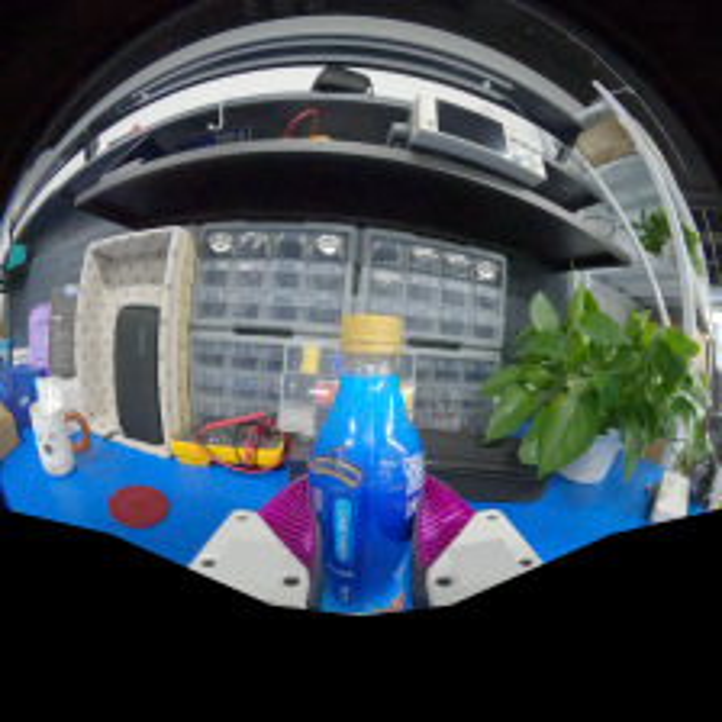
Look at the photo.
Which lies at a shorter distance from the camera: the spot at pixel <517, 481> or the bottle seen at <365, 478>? the bottle seen at <365, 478>
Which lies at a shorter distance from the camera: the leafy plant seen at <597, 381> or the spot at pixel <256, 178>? the leafy plant seen at <597, 381>
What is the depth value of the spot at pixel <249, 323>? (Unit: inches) 16.7 inches
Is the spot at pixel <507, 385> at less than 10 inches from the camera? no
